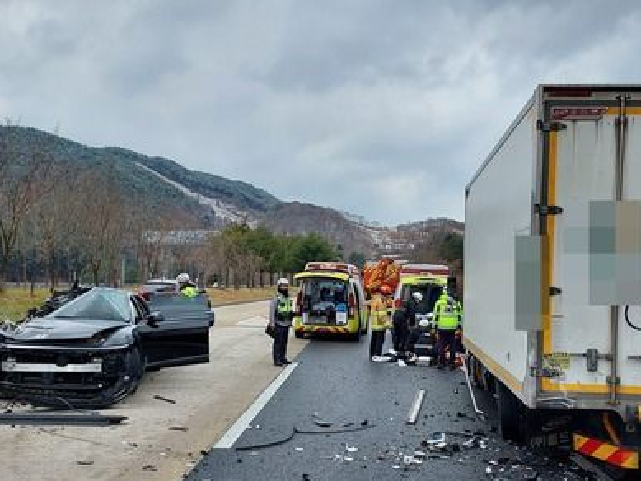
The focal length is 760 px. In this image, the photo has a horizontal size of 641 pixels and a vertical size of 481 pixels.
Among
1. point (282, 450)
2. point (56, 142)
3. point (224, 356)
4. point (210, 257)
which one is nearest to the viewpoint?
point (282, 450)

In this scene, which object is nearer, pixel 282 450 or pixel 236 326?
pixel 282 450

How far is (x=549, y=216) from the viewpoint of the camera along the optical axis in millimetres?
5603

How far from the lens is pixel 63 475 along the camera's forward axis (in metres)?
6.43

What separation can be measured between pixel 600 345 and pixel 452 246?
6613 cm

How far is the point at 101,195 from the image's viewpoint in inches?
1638

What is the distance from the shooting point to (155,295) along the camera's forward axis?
28.3 metres

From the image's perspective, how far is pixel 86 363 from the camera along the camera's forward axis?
926cm

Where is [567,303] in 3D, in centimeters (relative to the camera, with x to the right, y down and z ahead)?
(185, 48, 556)

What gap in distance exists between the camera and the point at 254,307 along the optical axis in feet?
146

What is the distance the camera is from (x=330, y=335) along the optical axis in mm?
22124

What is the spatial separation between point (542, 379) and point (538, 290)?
0.67 m

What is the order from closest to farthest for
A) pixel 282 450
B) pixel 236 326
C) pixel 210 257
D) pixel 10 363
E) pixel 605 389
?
pixel 605 389
pixel 282 450
pixel 10 363
pixel 236 326
pixel 210 257

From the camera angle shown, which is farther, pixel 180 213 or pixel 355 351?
pixel 180 213

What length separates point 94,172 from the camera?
1719 inches

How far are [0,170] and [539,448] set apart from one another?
2912 centimetres

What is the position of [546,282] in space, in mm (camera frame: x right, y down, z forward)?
(1705, 318, 5619)

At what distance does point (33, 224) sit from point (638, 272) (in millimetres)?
35202

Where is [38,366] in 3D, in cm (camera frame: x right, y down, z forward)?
(-333, 150, 909)

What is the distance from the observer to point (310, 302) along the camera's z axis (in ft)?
72.2

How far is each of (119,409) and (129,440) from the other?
73.5 inches

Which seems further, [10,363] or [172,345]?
[172,345]

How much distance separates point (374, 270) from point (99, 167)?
63.3 feet
